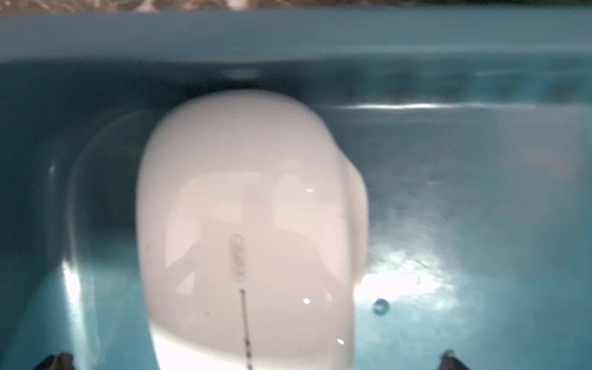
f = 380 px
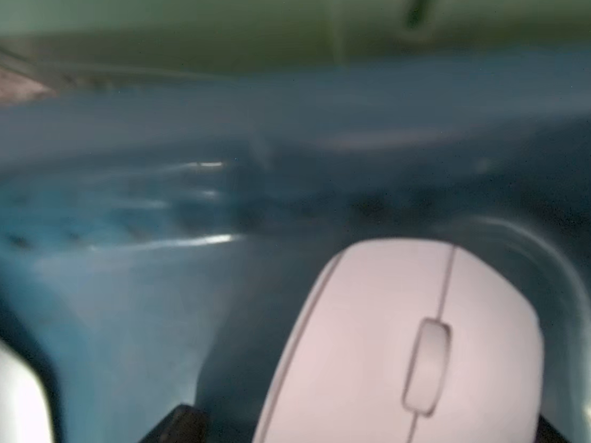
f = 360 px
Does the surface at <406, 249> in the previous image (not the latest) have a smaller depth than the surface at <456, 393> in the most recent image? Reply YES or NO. NO
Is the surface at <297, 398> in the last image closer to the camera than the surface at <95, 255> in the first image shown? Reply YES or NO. YES
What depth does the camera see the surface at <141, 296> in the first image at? 4.8 inches
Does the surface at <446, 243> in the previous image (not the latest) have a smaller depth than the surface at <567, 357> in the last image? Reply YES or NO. NO
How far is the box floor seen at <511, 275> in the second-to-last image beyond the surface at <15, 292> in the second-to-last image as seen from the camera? 1.4 inches
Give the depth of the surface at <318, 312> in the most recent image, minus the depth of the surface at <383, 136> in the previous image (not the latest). -2.0 inches
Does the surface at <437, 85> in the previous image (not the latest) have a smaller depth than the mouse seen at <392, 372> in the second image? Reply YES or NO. NO
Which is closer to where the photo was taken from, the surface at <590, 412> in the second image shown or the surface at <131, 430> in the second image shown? The surface at <590, 412> in the second image shown
